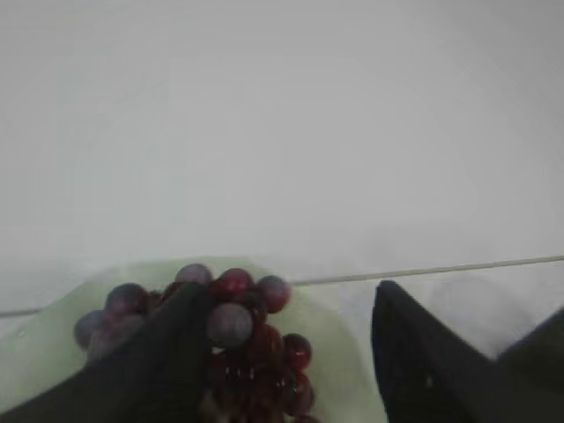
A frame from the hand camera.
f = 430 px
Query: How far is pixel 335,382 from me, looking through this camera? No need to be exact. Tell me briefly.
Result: Maybe 26cm.
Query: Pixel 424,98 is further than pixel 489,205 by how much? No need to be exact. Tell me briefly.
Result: Pixel 424,98 is 10cm farther back.
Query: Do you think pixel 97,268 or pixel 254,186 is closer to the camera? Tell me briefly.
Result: I'd say pixel 97,268.
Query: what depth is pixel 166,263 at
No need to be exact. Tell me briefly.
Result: Looks like 31cm.
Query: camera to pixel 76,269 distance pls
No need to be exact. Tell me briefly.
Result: Maybe 30cm.
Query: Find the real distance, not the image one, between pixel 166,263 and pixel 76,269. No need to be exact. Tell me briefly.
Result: Straight line: 6cm.
